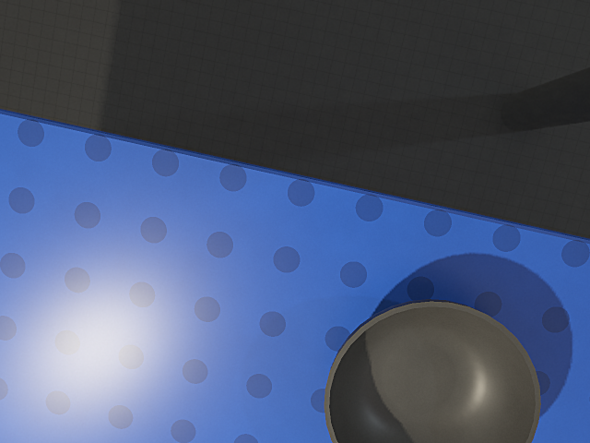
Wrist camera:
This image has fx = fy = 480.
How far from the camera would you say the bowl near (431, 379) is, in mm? Looks like 305 mm.
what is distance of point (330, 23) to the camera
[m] It's 1.106 m away.
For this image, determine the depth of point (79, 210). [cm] The camera is 30.9 cm from point (79, 210).
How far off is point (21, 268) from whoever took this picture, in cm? 31.6 cm from the camera.
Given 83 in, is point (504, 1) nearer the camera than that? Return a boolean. True
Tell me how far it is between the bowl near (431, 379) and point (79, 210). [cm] I'd say 25.2 cm.
